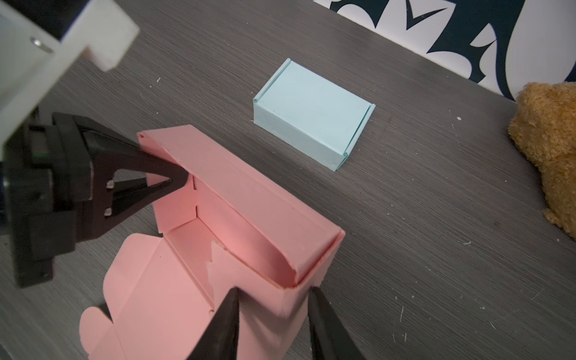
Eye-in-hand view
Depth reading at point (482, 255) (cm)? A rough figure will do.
27 centimetres.

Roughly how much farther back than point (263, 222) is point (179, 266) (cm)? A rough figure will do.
9 centimetres.

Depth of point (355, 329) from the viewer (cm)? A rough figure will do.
23 centimetres.

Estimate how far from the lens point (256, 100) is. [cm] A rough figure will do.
29 centimetres.

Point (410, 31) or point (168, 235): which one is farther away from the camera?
Point (410, 31).

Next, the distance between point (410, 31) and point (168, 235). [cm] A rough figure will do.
57 centimetres.

